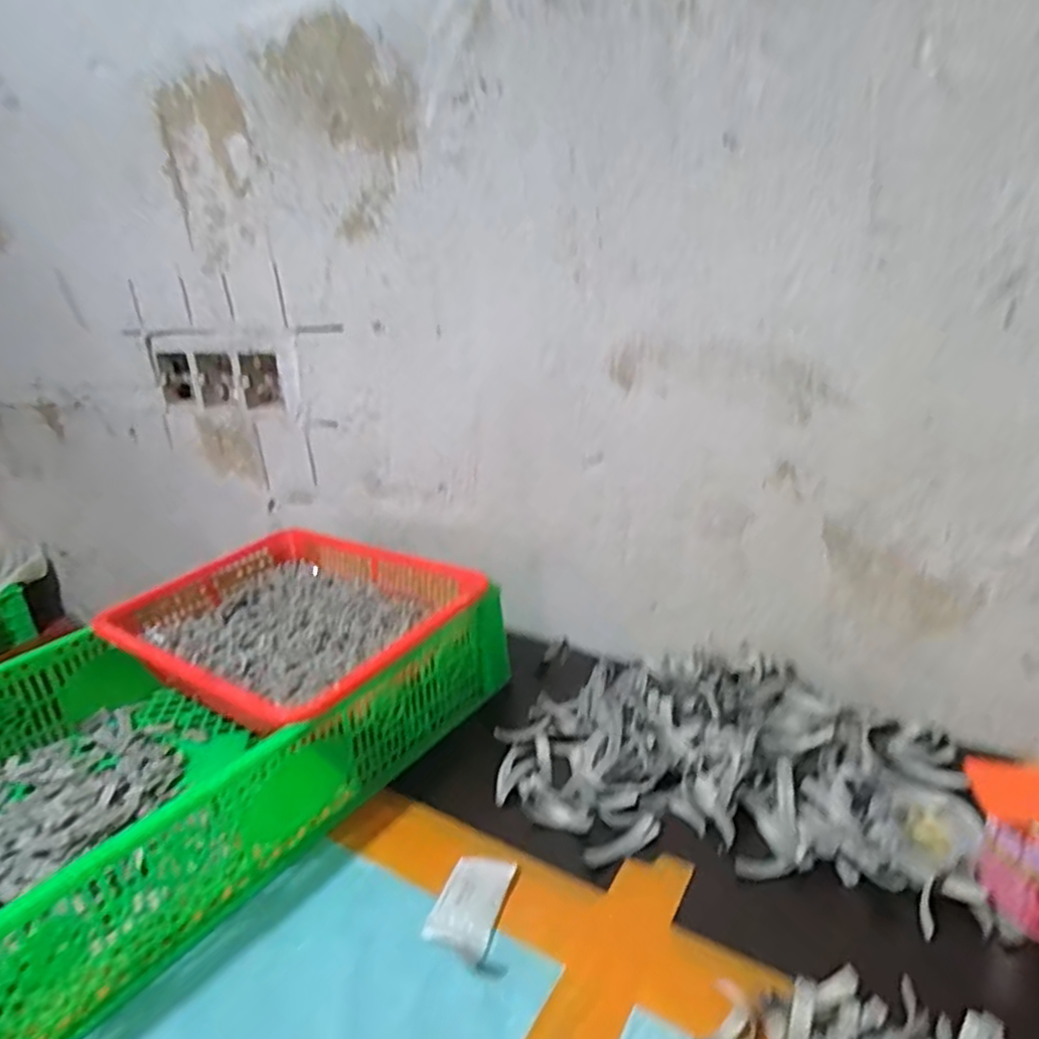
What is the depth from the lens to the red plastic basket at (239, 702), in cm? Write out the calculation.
Opposite edges: (92, 627), (488, 581)
True size parallel to the image plane ≈ 36.0 cm
Size in pixels = √((488 - 92)² + (627 - 581)²) = 399 px
Focal length ≈ 720 px
Distance from the camera = focal length · true size / size in pixels = 720 · 36.0 / 399 = 65.0 cm
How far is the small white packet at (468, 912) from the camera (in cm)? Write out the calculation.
Opposite edges: (503, 860), (467, 963)
True size parallel to the image plane ≈ 6.8 cm
Size in pixels = √((503 - 467)² + (963 - 860)²) = 109 px
Distance from the camera = focal length · true size / size in pixels = 720 · 6.8 / 109 = 44.9 cm
